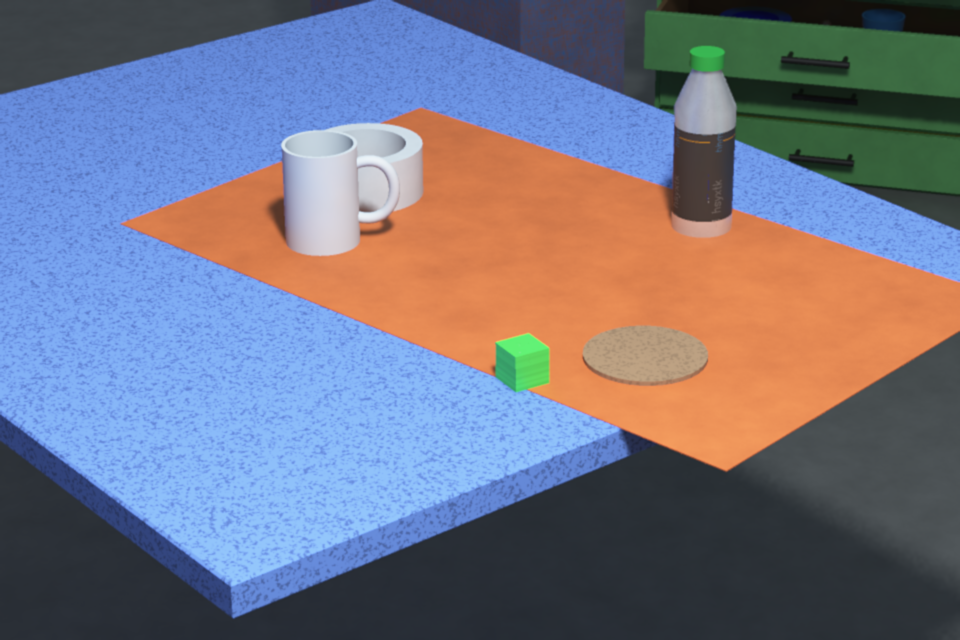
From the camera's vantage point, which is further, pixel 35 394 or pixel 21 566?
pixel 21 566

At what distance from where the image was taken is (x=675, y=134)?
7.023ft

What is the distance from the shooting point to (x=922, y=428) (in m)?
3.206

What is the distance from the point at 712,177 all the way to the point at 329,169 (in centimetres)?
33.6

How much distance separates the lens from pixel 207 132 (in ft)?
7.894

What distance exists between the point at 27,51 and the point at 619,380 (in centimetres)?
289.5

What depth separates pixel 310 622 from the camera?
279.6cm

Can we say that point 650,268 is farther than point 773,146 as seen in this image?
No

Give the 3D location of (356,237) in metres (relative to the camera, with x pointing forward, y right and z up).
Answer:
(2.148, -0.109, 0.073)

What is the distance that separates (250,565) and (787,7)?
2.530m

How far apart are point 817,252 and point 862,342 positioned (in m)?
0.179

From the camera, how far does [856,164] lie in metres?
3.926

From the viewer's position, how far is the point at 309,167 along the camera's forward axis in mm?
2098

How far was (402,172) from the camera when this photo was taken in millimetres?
2212

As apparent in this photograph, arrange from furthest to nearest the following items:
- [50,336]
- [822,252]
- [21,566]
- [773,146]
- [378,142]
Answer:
[773,146] > [21,566] > [378,142] > [822,252] > [50,336]

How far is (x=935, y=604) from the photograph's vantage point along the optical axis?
9.250ft

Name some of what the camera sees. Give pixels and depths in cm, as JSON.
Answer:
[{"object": "cube", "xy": [522, 362], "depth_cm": 188.7}, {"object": "bottle", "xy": [704, 148], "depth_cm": 212.4}]

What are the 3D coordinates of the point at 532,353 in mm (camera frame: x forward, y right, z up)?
(1889, 41, -26)
